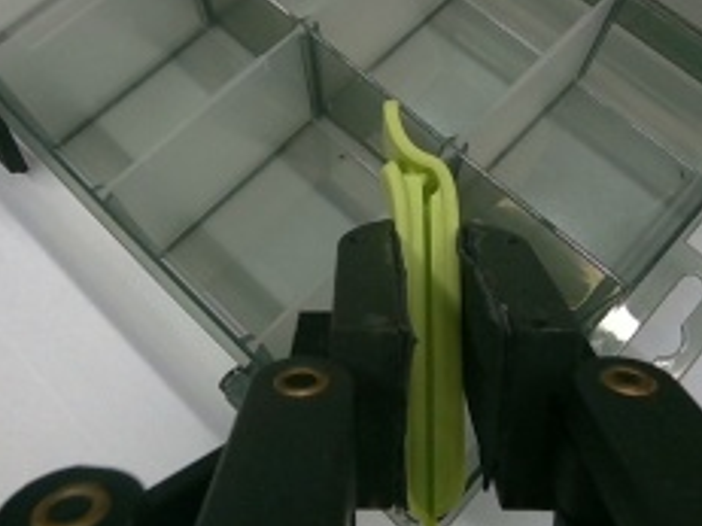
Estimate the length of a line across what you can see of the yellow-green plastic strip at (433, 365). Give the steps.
Physical size ≈ 4.8 cm
Edges: (416, 148), (446, 514)
Size in pixels = sqrt((446 - 416)^2 + (514 - 148)^2) = 367 px
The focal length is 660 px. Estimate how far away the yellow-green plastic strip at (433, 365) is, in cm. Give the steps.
Depth = focal length * physical size / size in pixels = 660 * 4.8 / 367 = 8.6 cm
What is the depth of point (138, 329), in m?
0.175
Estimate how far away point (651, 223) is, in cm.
18.5
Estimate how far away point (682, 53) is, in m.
0.168
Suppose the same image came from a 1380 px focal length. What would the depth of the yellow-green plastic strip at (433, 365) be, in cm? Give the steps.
Depth = focal length * physical size / size in pixels = 1380 * 4.8 / 367 = 18.0 cm
